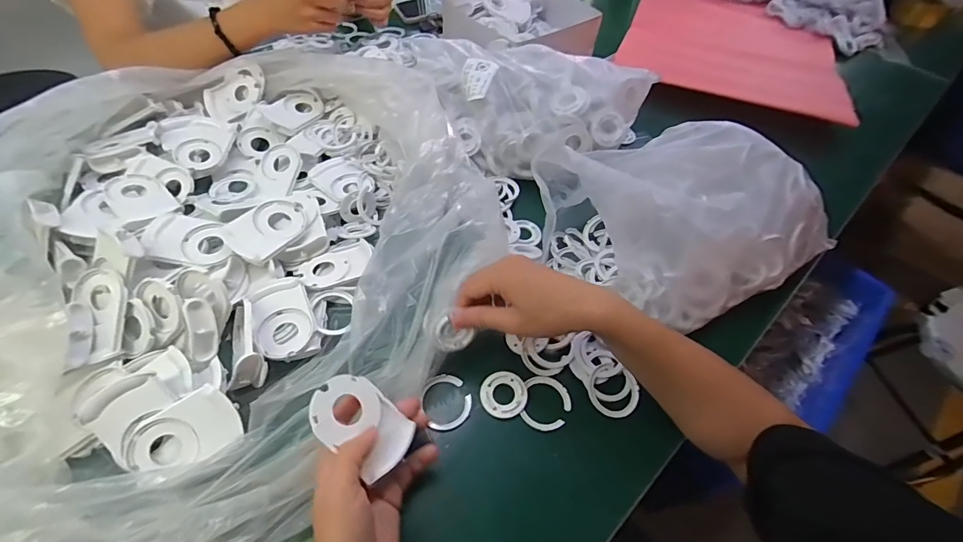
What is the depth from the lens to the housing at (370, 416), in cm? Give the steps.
Edges: (316, 390), (396, 465)
Physical size across the view ≈ 8.6 cm
Apparent size = √((396 − 316)² + (465 − 390)²) = 110 px
Focal length ≈ 420 px
Depth = focal length × physical size / apparent size = 420 × 8.6 / 110 = 32.8 cm
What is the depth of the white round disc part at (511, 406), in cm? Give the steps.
Edges: (479, 395), (527, 395)
Physical size across the view ≈ 4.6 cm
Apparent size = 527 − 479 = 48 px
Depth = focal length × physical size / apparent size = 420 × 4.6 / 48 = 40.2 cm
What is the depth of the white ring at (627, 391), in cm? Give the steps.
Edges: (585, 386), (639, 386)
Physical size across the view ≈ 5.2 cm
Apparent size = 639 − 585 = 54 px
Depth = focal length × physical size / apparent size = 420 × 5.2 / 54 = 40.4 cm
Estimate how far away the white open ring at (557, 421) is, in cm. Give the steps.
Edges: (545, 376), (545, 431)
Physical size across the view ≈ 5.2 cm
Apparent size = 431 − 376 = 55 px
Depth = focal length × physical size / apparent size = 420 × 5.2 / 55 = 39.7 cm
